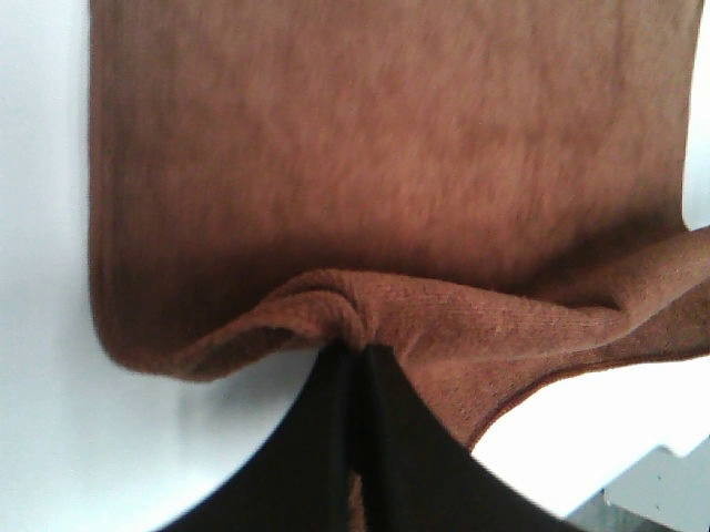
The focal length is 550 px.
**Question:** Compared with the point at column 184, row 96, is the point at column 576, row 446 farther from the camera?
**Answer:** Yes.

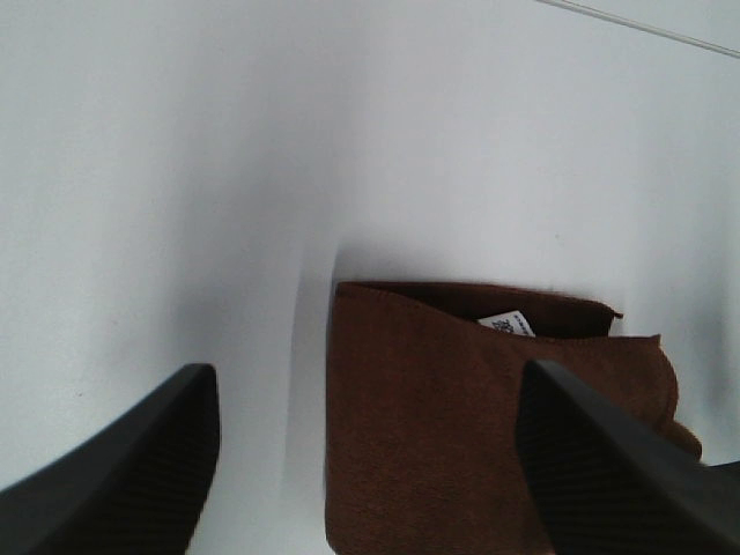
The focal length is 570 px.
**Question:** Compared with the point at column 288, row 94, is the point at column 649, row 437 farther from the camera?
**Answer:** No.

